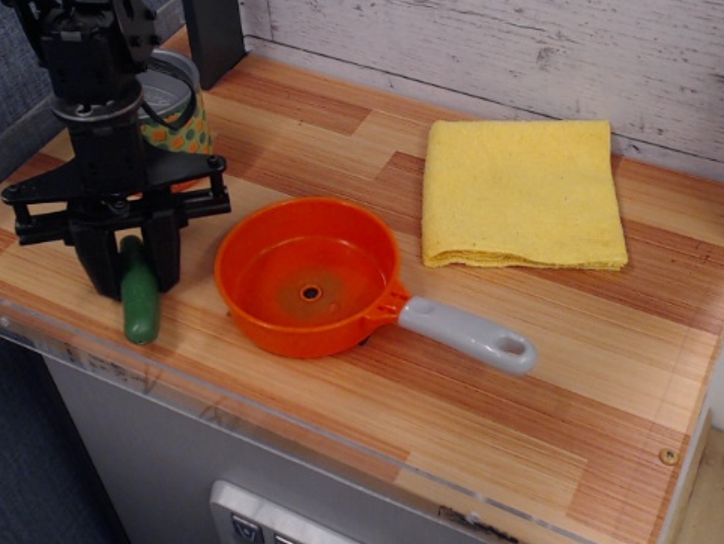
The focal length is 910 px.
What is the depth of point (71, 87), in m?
0.39
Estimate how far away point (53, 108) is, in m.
0.40
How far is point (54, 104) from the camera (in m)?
0.40
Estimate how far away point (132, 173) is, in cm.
42.2
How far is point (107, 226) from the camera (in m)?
0.44
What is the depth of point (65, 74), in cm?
38.7
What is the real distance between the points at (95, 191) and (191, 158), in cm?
4.9
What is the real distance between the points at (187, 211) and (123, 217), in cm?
3.0
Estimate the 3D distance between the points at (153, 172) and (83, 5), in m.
0.08
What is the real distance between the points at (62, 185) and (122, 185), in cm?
3.0
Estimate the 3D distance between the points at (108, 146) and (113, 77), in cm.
3.6
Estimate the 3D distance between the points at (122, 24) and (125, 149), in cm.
6.2
